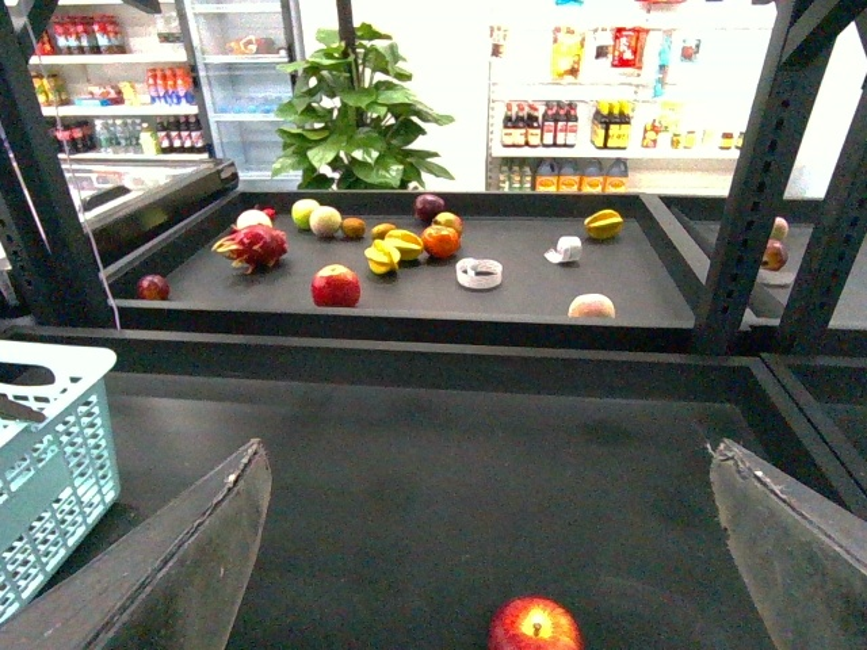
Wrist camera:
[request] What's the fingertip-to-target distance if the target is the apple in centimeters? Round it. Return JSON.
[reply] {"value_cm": 42}
